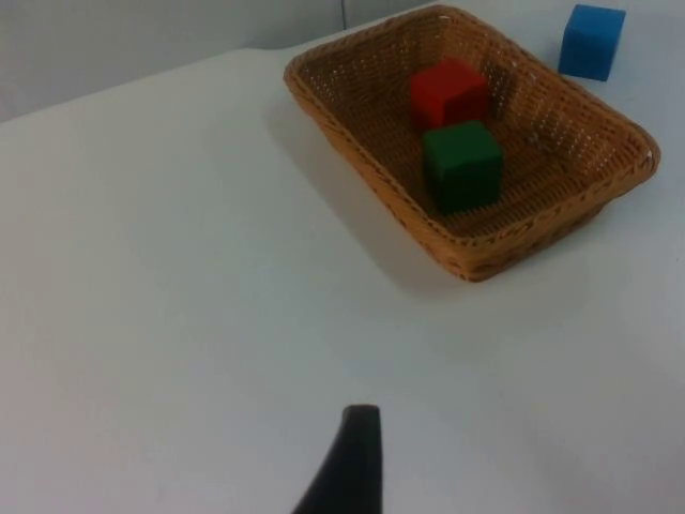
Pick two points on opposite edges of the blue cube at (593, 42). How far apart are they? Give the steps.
Physical size ≈ 5.0 cm
Opposite edges: (563, 36), (616, 47)
Size in pixels = √((616 - 563)² + (47 - 36)²) = 54 px
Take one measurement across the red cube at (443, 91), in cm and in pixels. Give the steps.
Physical size ≈ 6.6 cm
Opposite edges: (411, 98), (487, 84)
Size in pixels = √((487 - 411)² + (98 - 84)²) = 77 px
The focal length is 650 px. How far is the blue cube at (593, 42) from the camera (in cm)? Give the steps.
Distance from the camera = focal length · physical size / size in pixels = 650 · 5.0 / 54 = 60.2 cm
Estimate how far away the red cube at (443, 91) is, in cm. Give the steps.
Distance from the camera = focal length · physical size / size in pixels = 650 · 6.6 / 77 = 55.7 cm
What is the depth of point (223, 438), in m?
0.43
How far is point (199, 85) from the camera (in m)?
0.70
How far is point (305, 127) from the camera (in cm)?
63.9
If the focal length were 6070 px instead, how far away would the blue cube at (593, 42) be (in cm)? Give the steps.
Distance from the camera = focal length · physical size / size in pixels = 6070 · 5.0 / 54 = 562.0 cm
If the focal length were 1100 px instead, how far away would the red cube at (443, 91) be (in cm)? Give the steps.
Distance from the camera = focal length · physical size / size in pixels = 1100 · 6.6 / 77 = 94.3 cm
